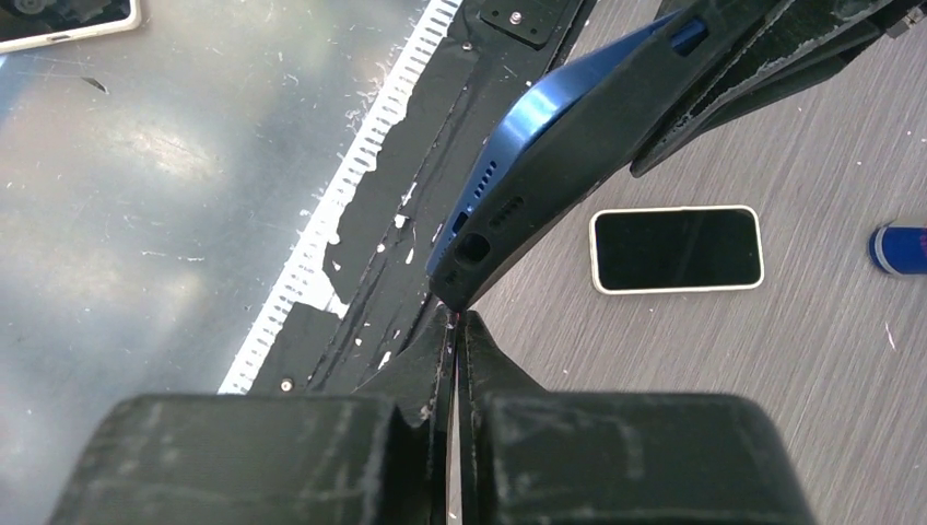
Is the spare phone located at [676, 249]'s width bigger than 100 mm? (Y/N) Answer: N
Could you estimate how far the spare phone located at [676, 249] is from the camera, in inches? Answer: About 16.5 in from the camera.
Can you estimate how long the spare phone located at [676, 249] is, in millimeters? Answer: Best guess, 153 mm.
